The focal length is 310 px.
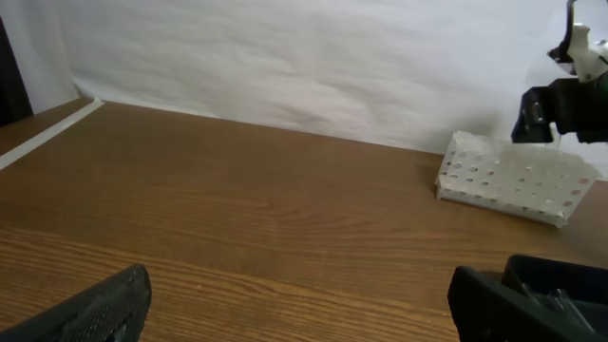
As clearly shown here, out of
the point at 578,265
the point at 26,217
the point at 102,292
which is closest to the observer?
the point at 102,292

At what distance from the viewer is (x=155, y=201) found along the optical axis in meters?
0.391

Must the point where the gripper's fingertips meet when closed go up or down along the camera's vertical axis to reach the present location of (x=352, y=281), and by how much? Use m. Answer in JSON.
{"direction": "down", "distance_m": 0.077}

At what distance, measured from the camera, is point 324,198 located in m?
0.440

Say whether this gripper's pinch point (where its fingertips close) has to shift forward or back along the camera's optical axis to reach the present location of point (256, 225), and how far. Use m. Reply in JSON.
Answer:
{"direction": "forward", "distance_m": 0.277}

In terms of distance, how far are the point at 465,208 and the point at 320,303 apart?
28.9 cm

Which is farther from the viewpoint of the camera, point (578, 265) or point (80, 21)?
point (80, 21)

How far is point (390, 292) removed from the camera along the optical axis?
310 mm

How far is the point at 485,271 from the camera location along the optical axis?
0.348 meters

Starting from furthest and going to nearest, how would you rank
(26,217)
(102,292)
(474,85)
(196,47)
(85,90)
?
(85,90) → (196,47) → (474,85) → (26,217) → (102,292)

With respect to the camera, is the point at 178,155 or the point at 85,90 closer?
the point at 178,155

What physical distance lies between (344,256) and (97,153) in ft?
1.340

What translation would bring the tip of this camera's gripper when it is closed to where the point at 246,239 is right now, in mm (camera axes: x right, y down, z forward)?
(-60, 42, 255)

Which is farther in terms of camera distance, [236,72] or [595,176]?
[236,72]

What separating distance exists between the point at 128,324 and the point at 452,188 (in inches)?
18.35

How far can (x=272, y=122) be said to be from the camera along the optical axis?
0.638 m

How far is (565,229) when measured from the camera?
43.7 centimetres

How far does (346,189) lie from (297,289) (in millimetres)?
200

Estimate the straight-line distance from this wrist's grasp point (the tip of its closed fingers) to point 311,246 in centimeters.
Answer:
26.2

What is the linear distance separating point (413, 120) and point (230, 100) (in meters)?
0.367

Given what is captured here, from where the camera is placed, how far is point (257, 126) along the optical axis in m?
0.633

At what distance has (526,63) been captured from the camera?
1.705 ft

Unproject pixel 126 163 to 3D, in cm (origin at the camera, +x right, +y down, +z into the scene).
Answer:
(-25.9, -1.2, 46.2)

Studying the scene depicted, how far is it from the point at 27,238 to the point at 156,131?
28.6 cm

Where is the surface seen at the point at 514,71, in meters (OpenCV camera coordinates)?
(0.374, -0.174, 0.529)

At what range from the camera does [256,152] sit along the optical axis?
0.537 meters

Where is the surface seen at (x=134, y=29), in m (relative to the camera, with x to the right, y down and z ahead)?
(-0.320, -0.276, 0.594)
